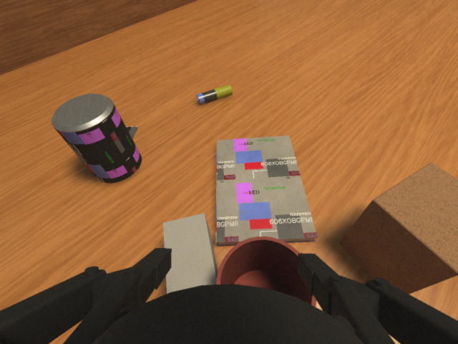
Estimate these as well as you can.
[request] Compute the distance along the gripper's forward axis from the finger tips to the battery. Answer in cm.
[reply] 33.3 cm.
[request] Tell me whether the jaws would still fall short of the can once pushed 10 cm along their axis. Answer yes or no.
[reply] Yes.
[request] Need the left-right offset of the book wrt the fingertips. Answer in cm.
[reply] Right 3.4 cm.
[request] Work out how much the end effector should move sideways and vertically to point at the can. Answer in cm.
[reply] Left 16.7 cm / up 8.5 cm.
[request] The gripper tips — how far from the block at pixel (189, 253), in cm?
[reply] 11.2 cm.
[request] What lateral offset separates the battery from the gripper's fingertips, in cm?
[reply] Left 4.2 cm.
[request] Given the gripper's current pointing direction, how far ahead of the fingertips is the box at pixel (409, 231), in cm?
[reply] 6.4 cm.
